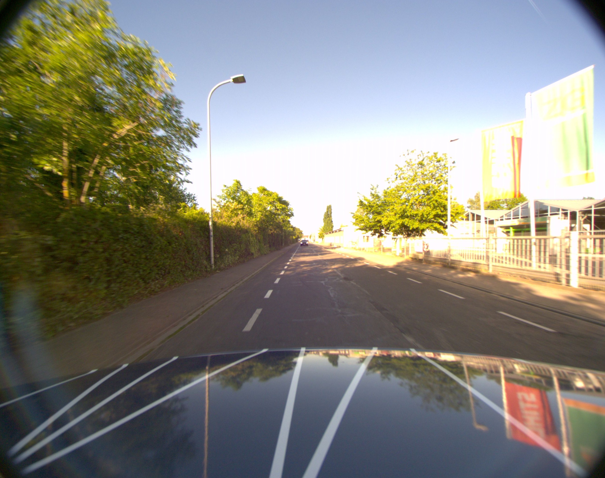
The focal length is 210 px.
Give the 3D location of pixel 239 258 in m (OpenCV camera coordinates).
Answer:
(-4.20, 1.11, 13.87)

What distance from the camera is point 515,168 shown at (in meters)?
9.37

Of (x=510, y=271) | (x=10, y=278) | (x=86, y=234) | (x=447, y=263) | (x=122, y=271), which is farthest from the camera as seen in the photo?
(x=447, y=263)

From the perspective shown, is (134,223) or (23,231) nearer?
(23,231)

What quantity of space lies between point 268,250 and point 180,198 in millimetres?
32779

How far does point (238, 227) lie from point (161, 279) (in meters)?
8.02

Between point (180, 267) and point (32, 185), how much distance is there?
4.09 metres

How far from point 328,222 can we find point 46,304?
75.3 metres

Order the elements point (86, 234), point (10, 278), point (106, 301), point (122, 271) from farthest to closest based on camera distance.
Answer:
point (122, 271) > point (106, 301) > point (86, 234) > point (10, 278)

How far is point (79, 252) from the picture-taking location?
13.2 feet

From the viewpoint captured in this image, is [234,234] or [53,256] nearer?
[53,256]

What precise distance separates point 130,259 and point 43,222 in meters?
1.63

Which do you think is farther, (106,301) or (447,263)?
(447,263)

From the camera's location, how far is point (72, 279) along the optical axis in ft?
13.2

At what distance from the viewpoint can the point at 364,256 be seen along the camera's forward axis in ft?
56.6

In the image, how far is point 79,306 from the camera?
13.3 feet

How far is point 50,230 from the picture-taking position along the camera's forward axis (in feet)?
12.9

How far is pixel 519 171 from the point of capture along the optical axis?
9329 millimetres

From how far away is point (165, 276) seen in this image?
6.69 meters

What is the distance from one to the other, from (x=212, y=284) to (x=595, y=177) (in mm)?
12841

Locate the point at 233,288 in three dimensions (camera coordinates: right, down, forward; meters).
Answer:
(-2.49, 1.67, 7.50)

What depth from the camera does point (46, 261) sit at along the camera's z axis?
11.8 ft

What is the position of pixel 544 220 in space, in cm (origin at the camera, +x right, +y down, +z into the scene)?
(2246, -195, 1979)
